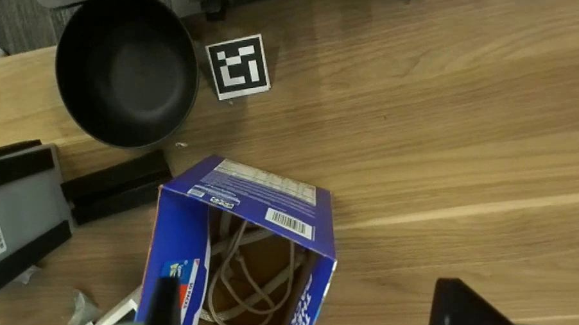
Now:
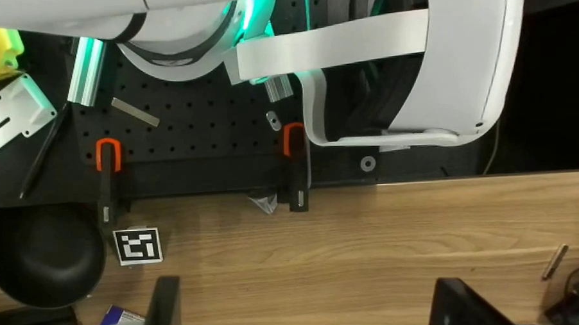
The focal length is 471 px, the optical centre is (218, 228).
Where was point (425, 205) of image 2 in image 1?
out of view
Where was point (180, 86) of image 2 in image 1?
out of view
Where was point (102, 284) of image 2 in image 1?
[197, 127]
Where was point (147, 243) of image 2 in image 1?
[250, 60]
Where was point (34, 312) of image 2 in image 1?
[120, 170]
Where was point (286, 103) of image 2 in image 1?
out of view
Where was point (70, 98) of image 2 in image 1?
out of view
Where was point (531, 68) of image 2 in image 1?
out of view
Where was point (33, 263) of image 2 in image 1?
[117, 106]
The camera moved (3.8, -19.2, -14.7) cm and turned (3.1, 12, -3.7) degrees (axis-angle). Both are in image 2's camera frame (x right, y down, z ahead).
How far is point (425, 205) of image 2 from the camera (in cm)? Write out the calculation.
Same point in image 1: out of view, so can't triangulate
Depth by eye ≈ 71.9 cm
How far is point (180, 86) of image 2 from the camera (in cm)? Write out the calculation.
Same point in image 1: out of view, so can't triangulate
Depth by eye ≈ 57.1 cm
